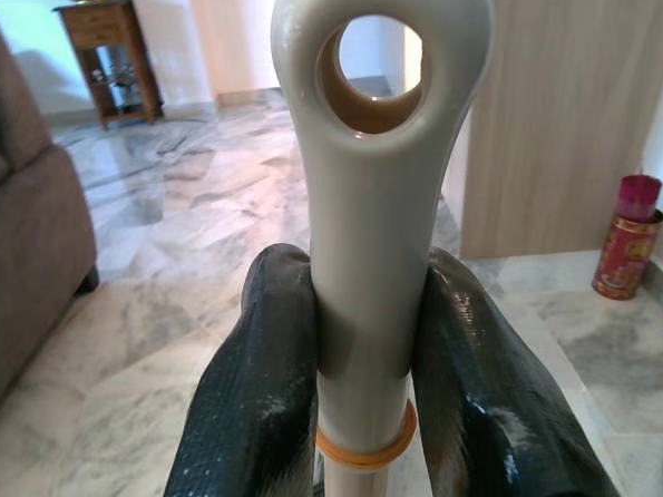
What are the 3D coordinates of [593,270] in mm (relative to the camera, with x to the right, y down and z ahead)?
(700, 58, 1215)

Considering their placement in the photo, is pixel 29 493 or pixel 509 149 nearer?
pixel 29 493

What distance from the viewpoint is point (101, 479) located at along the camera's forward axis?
87.8 centimetres

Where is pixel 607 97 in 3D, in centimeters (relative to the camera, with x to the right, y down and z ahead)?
(61.6, -33.7, 101.0)

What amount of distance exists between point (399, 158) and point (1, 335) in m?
1.152

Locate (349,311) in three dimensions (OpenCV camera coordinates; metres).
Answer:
(0.003, 0.011, 0.077)

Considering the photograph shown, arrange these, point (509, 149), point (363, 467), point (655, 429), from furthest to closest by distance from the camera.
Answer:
point (509, 149) > point (655, 429) > point (363, 467)

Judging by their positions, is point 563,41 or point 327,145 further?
point 563,41

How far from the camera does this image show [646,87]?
998 millimetres

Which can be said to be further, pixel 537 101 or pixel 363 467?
pixel 537 101

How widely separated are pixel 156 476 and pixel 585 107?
1195 mm

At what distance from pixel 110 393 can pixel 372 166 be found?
3.812 feet

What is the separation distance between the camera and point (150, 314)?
126.5 cm

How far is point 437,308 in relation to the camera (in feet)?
0.248

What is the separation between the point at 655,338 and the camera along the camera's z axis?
3.317ft

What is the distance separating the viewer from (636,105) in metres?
1.022

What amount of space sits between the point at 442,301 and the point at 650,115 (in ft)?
4.057

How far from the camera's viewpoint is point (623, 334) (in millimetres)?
1028

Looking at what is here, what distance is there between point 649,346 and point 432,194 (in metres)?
1.169

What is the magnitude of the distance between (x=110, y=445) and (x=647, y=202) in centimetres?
125.8

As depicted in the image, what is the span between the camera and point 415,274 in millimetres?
76

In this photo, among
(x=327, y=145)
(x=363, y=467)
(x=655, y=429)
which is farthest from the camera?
(x=655, y=429)

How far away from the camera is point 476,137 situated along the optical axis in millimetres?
1076
